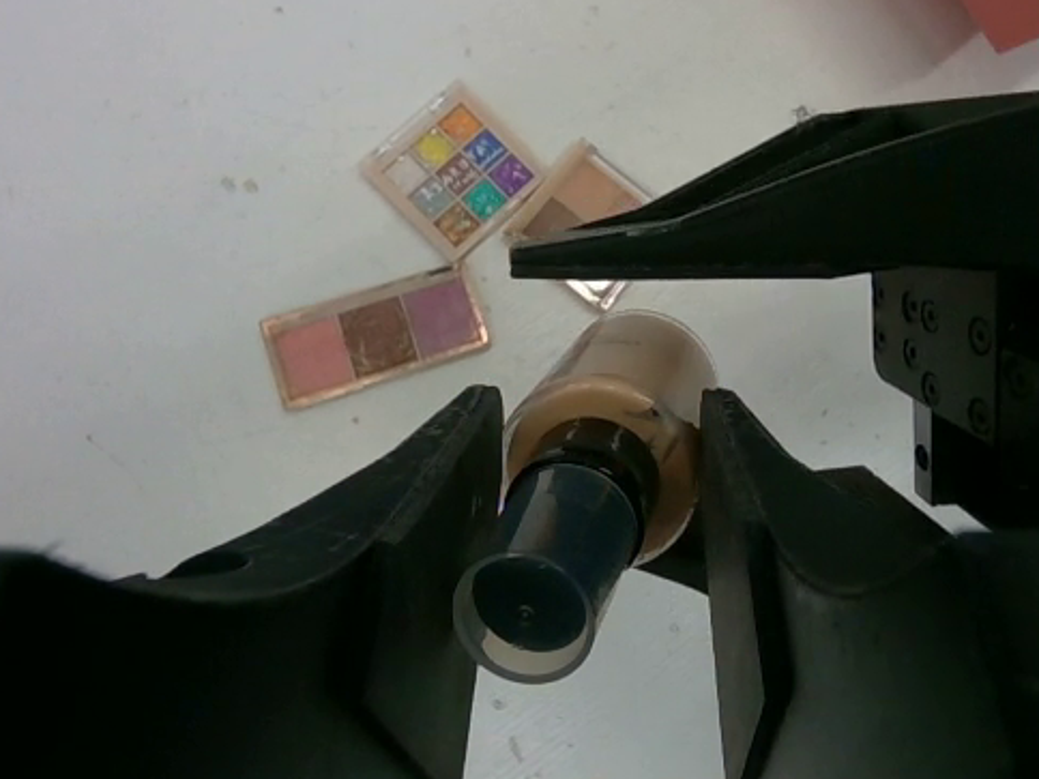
Measuring each object's horizontal distance from the right edge of the image, which is farther, the tan bottle located at column 630, row 387 or the rainbow palette located at column 454, row 170?
Answer: The rainbow palette
To slide the tan bottle located at column 630, row 387 horizontally in the image until it touches the striped palette located at column 376, row 337, which way does the tan bottle located at column 630, row 387 move, right or left?
Answer: Left
Suppose a cable pulls the rainbow palette located at column 454, row 170 and the tan bottle located at column 630, row 387 toward the lens at the same speed. Does the rainbow palette located at column 454, row 170 arrive first?
Answer: No
When the striped palette located at column 376, row 337 is pulled away from the tan palette located at column 578, row 187, which side of the striped palette located at column 376, row 337 goes last, left or right?
Answer: Right
If the image is covered over from the top downward, is the rainbow palette located at column 454, row 170 hidden before the tan bottle located at column 630, row 387?
Answer: Yes
